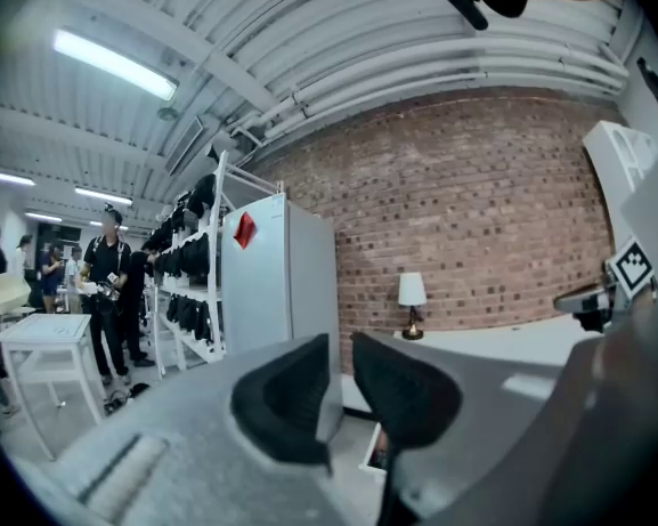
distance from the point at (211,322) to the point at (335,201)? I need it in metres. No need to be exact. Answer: about 1.19 metres
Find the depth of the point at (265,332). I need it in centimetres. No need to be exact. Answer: about 75 centimetres
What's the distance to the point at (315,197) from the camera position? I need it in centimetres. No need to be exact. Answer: about 137 centimetres
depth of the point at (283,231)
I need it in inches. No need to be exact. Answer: about 28 inches
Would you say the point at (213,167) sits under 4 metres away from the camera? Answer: yes
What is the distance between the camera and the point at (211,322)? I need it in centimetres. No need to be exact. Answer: about 89 centimetres
